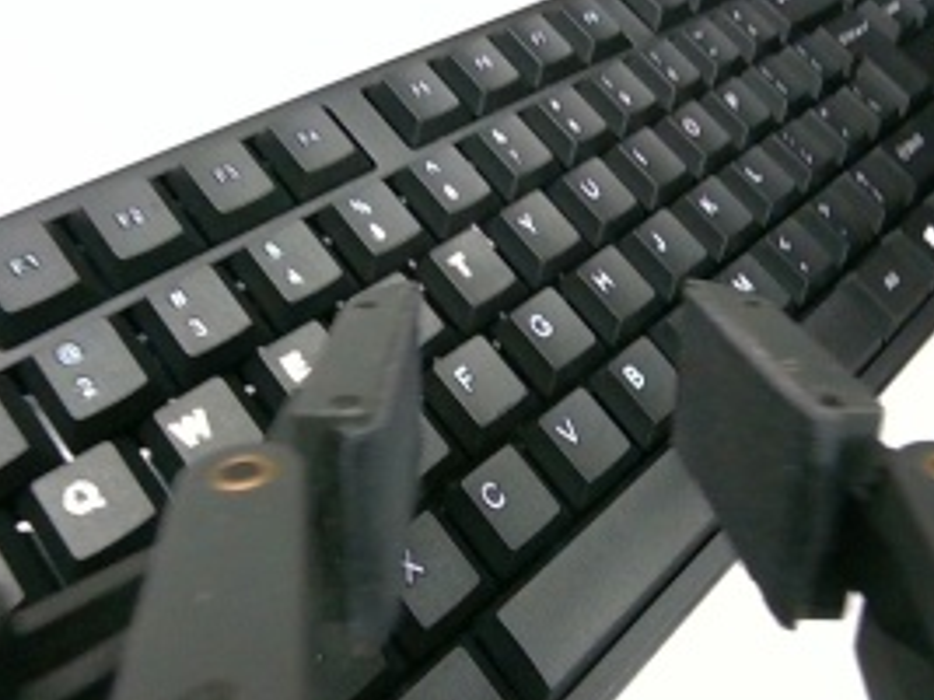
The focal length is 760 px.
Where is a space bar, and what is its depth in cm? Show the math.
Position in the image: (627, 554)
Edge pixels: (568, 545), (635, 612)
Size in the image = sqrt((635 - 568)^2 + (612 - 545)^2) = 95 px
Physical size: about 1.6 cm
Depth = focal length * physical size / size in the image = 760 * 1.6 / 95 = 12.8 cm
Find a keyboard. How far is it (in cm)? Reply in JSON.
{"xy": [774, 120], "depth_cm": 20.1}
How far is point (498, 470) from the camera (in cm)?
13.1
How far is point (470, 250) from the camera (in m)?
0.151
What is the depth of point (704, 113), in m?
0.190
